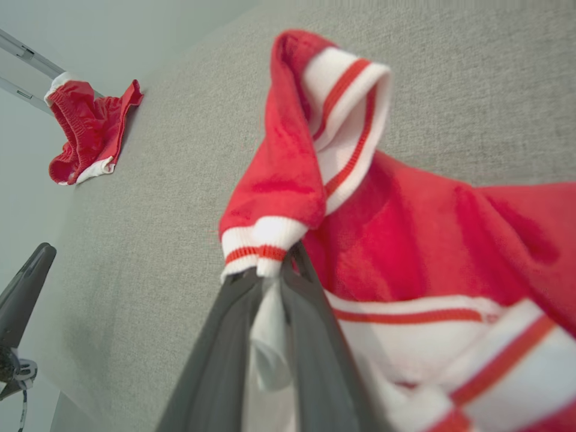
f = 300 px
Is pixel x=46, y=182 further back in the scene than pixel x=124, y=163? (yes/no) yes
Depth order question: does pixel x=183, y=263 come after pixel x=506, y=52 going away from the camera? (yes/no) yes
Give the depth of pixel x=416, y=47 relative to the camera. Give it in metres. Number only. 0.181
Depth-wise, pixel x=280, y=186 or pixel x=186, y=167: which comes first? pixel x=280, y=186
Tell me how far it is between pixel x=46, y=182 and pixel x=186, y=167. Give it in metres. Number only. 0.821
